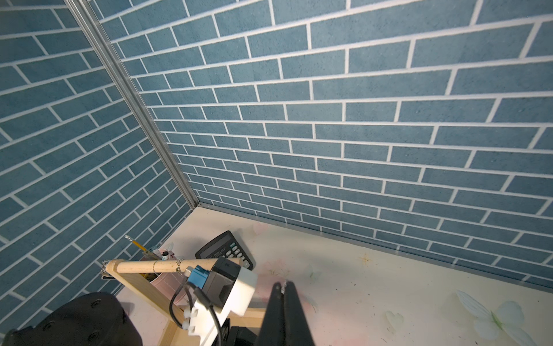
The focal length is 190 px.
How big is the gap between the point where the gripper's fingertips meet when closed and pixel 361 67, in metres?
0.358

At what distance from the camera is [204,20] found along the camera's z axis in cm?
39.0

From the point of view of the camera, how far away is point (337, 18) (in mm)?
307

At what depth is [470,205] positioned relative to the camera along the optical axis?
395 millimetres

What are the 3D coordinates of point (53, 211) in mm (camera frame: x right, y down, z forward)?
(-564, 74, 483)

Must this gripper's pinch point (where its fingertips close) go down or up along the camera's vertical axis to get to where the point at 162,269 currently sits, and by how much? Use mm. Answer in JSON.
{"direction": "down", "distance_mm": 89}

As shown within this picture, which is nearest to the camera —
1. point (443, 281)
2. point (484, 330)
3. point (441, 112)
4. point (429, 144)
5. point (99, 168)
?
point (441, 112)

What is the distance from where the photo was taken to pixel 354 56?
12.87 inches

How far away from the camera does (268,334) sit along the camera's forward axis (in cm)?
6.4

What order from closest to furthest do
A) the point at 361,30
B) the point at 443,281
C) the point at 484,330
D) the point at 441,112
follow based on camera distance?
the point at 361,30 < the point at 441,112 < the point at 484,330 < the point at 443,281

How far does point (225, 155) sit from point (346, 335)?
528 millimetres

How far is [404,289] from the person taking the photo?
464 mm

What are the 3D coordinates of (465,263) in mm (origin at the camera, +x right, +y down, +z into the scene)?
(461, 193, 478)

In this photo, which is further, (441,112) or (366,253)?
(366,253)

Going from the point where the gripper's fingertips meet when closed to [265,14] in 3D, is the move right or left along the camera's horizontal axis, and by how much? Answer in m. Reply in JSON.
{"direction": "left", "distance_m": 0.024}

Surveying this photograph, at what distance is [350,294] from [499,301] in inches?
12.24

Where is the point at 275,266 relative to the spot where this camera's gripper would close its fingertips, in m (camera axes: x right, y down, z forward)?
(-0.010, 0.183, 0.460)

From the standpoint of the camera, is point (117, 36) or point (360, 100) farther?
point (117, 36)

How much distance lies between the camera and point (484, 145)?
1.075 feet

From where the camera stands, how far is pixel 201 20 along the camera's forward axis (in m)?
0.393

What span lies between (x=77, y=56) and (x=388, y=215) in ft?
2.868

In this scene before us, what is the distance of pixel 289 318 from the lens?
0.071m

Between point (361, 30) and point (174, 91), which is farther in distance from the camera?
point (174, 91)

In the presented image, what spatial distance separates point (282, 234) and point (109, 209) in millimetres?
534

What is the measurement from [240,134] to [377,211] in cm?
40.7

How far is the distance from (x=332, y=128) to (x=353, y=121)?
4.4cm

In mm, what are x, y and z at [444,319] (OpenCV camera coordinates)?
(350, 277, 410)
